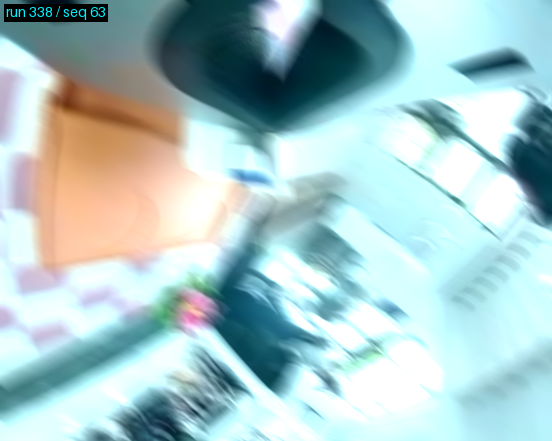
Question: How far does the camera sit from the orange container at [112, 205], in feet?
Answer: Roughly 0.5 feet from the viewpoint.

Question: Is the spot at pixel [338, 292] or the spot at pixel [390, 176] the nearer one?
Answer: The spot at pixel [390, 176] is in front.

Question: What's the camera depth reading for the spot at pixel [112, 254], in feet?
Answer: The camera is 0.6 feet from the spot at pixel [112, 254].

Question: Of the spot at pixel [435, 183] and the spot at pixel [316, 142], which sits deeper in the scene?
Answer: Farther: the spot at pixel [435, 183]

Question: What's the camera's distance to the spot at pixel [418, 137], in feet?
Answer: 9.1 feet from the camera.

